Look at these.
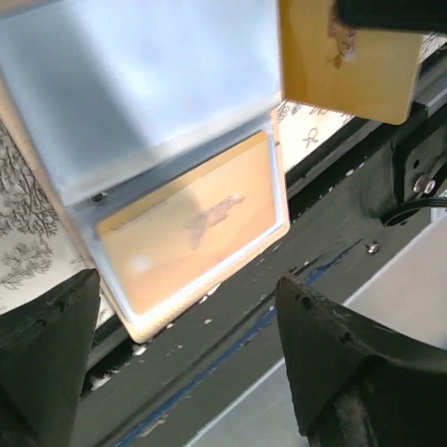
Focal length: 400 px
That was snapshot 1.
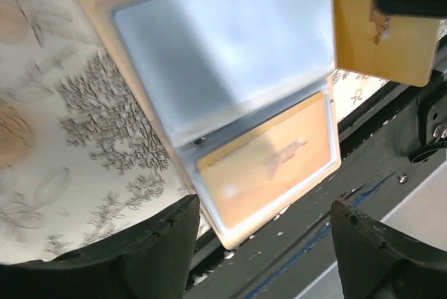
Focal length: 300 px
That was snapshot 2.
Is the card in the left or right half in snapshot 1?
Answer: right
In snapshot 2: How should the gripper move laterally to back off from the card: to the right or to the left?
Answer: left
